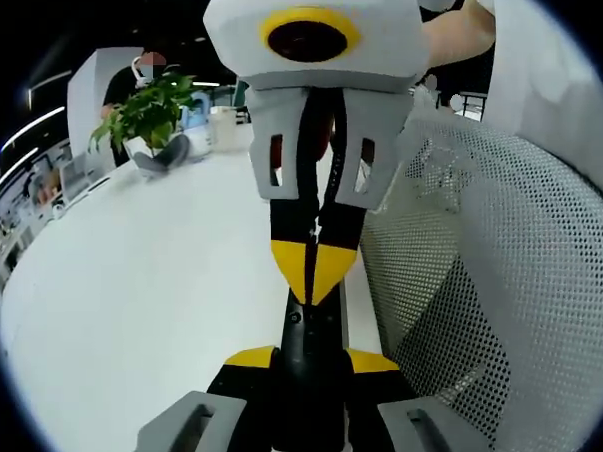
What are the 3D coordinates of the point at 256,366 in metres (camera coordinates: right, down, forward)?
(-0.021, 0.062, 0.078)

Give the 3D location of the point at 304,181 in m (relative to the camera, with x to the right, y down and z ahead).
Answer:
(0.001, -0.022, 0.102)

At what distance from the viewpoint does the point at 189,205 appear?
0.989 feet

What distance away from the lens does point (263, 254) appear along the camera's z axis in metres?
0.202

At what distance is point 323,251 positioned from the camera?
105 mm

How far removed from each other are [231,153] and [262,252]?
467mm

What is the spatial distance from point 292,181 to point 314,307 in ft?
0.240

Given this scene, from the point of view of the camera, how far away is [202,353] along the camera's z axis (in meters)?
0.115

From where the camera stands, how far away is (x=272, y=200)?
10.5cm

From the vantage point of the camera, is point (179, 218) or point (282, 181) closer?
point (282, 181)

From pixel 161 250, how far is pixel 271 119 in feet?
0.681

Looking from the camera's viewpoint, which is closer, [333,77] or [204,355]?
[333,77]

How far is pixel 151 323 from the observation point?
5.10 inches

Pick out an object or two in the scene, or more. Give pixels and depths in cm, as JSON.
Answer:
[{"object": "remote", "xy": [311, 386], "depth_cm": 7.9}]

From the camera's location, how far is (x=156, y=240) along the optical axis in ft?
0.742

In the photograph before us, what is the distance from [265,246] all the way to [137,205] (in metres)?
0.319

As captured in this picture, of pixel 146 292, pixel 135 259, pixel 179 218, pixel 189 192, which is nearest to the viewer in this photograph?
pixel 146 292

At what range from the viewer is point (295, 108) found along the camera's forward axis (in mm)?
87
